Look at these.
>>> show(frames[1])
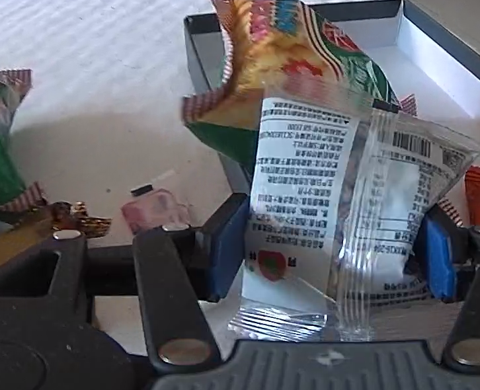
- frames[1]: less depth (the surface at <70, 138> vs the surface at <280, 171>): the surface at <280, 171>
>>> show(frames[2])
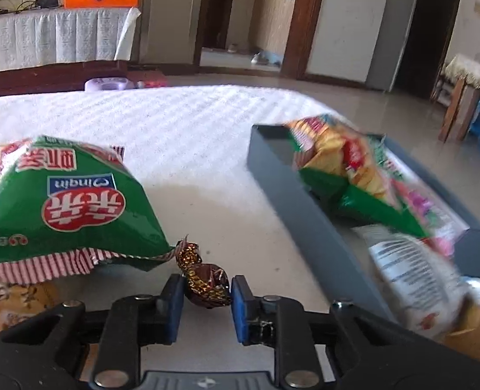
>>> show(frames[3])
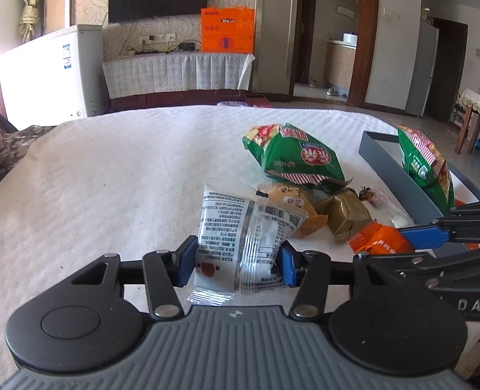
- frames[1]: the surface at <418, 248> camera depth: 13 centimetres
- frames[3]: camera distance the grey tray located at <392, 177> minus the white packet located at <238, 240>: 15 centimetres
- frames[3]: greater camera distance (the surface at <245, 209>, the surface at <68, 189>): the surface at <68, 189>
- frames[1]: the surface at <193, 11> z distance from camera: 41 centimetres
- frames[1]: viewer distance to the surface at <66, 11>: 42 centimetres
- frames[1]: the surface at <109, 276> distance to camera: 10 centimetres
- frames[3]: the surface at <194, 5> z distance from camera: 154 centimetres
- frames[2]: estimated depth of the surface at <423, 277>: 17 centimetres
